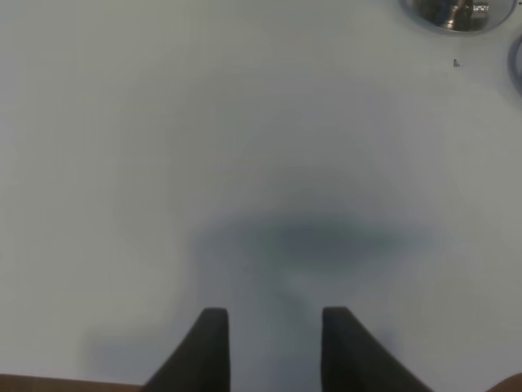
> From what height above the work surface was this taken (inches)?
Approximately 13.1 inches
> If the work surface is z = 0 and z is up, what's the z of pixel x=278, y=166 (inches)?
Approximately 0.0 inches
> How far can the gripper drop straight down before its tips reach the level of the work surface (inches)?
Approximately 8.2 inches
